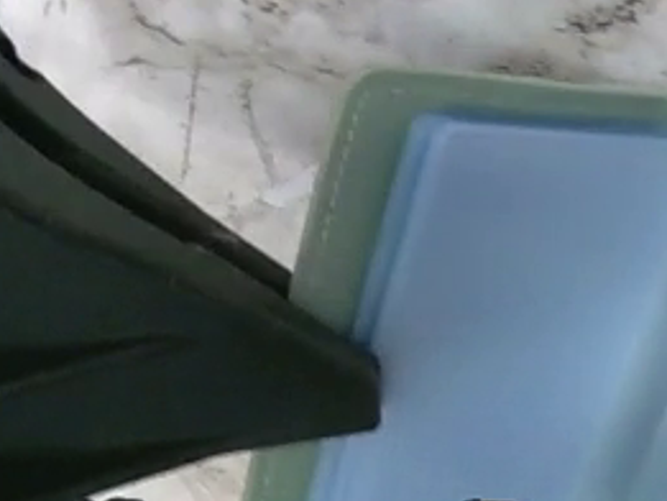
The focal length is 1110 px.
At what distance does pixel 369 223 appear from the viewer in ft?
0.597

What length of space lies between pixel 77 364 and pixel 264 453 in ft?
0.144

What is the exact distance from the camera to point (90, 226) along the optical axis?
166 mm

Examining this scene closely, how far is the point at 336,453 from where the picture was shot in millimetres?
203

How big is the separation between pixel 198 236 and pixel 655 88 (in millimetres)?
93

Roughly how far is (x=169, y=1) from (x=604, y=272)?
0.476 feet

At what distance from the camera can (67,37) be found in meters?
0.317

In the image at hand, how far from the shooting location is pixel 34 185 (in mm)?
162

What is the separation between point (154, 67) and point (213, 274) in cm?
13.5

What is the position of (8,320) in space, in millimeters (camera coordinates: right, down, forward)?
(-50, 11, 171)

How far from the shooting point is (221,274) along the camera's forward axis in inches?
7.03

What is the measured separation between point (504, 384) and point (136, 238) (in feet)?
0.243

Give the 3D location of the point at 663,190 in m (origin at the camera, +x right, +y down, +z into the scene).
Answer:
(0.057, -0.010, 0.192)

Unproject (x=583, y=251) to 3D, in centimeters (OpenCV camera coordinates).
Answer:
(4.4, 0.1, 19.3)

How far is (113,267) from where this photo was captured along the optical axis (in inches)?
6.65

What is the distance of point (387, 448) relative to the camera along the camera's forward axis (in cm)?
20.3

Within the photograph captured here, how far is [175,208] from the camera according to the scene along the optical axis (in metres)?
0.184
